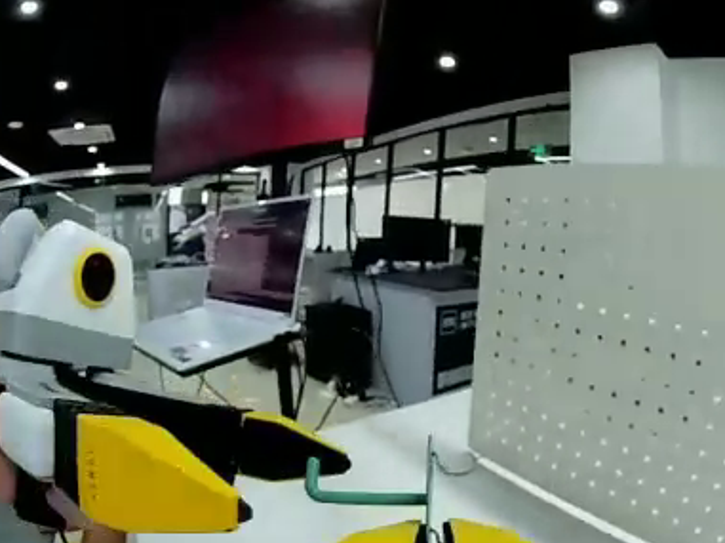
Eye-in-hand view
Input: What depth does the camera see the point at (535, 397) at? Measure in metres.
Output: It's about 0.393 m away.
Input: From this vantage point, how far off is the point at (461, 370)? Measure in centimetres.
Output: Close to 244.1 cm.
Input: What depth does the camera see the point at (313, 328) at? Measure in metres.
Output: It's 2.788 m away.
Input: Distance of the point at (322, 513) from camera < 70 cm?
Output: yes
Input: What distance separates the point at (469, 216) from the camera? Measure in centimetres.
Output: I'd estimate 436.4 cm.
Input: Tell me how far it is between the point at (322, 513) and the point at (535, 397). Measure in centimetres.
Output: Straight line: 26.8 cm.
